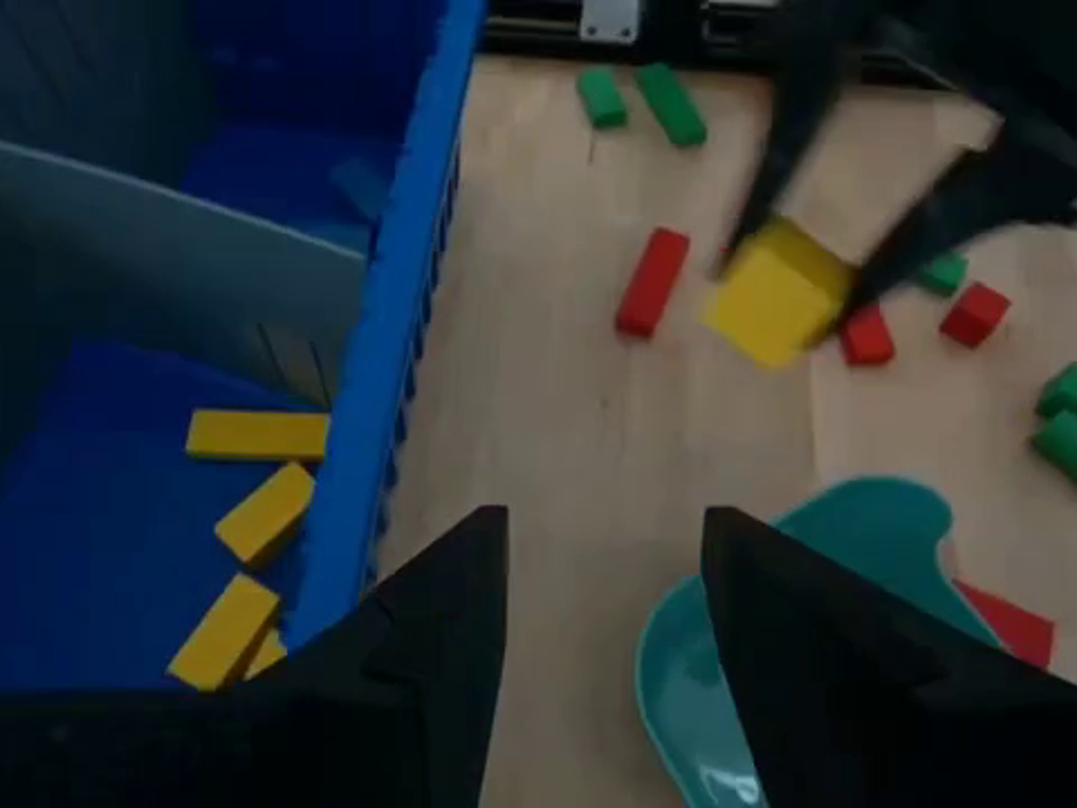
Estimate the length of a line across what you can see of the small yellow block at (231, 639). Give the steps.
Real size ~ 3.6 cm
Opposite edges: (202, 618), (253, 656)
Size in the image = sqrt((253 - 202)**2 + (656 - 618)**2) = 64 px
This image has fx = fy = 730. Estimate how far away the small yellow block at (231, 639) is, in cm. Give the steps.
Distance from the camera = focal length * real size / size in the image = 730 * 3.6 / 64 = 41.1 cm
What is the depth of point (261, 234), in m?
0.329
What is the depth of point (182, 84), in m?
0.534
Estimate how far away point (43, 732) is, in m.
0.035
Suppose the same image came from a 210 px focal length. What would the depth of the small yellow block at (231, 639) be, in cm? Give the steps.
Distance from the camera = focal length * real size / size in the image = 210 * 3.6 / 64 = 11.8 cm
